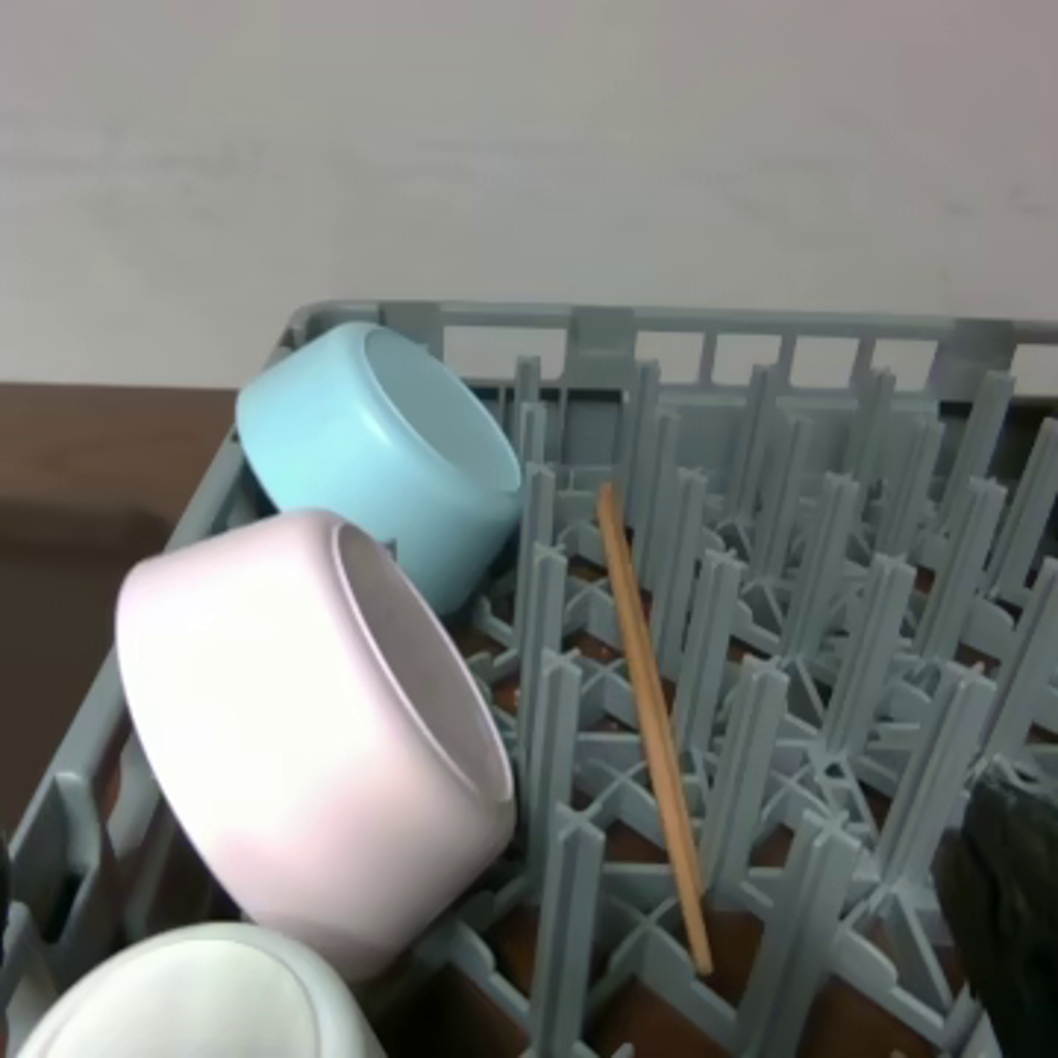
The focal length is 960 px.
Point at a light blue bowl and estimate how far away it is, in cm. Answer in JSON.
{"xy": [386, 442], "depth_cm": 32.0}
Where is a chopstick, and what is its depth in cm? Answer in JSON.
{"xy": [653, 739], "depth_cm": 31.7}
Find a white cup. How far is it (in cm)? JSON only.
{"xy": [192, 1003], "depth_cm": 15.8}
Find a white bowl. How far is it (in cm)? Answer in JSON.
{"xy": [310, 721], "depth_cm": 19.6}
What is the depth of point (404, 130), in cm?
54.8
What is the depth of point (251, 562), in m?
0.22
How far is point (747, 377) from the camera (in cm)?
48.5
